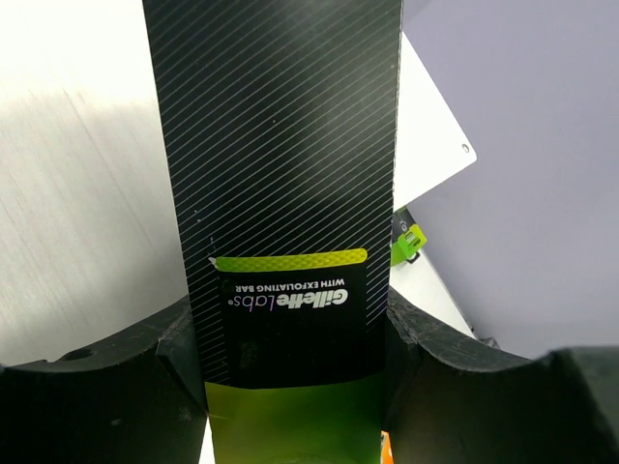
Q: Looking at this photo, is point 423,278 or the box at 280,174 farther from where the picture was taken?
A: point 423,278
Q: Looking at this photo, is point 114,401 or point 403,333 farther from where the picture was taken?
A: point 403,333
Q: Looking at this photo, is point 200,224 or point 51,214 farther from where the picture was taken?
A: point 51,214
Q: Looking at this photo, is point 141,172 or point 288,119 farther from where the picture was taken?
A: point 141,172
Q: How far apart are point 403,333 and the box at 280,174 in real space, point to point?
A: approximately 0.046 meters
